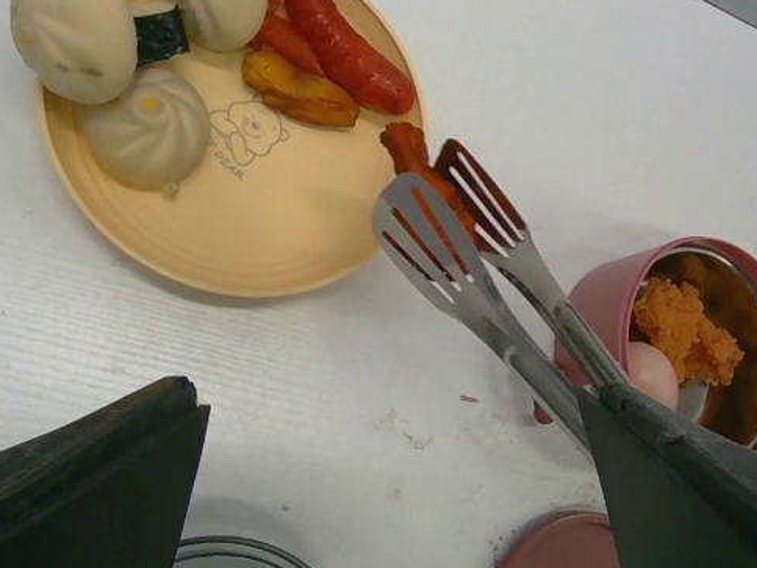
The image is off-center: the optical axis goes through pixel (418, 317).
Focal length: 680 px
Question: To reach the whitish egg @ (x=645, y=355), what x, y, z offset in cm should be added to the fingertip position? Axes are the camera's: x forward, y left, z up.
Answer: [26.5, -14.4, -0.7]

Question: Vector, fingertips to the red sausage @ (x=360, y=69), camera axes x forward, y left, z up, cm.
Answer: [22.4, 2.7, 15.3]

